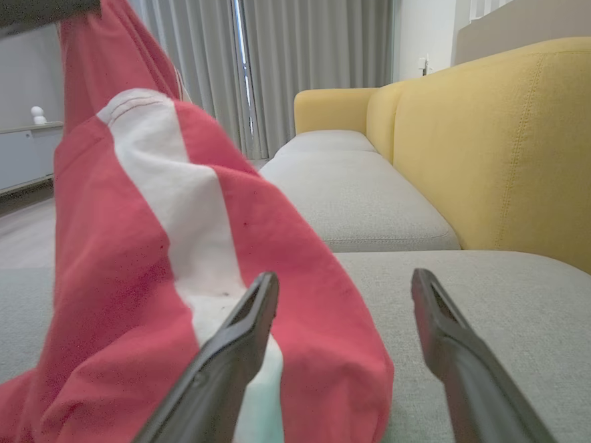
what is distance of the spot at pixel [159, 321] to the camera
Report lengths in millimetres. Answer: approx. 168 millimetres
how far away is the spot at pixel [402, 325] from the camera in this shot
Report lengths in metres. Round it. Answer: approx. 0.29 metres
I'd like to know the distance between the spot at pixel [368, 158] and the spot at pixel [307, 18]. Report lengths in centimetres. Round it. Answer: approx. 265 centimetres
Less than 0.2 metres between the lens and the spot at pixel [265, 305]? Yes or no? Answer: yes
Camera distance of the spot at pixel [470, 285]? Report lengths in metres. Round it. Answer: approx. 0.36 metres
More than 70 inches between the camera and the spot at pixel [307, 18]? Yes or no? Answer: yes
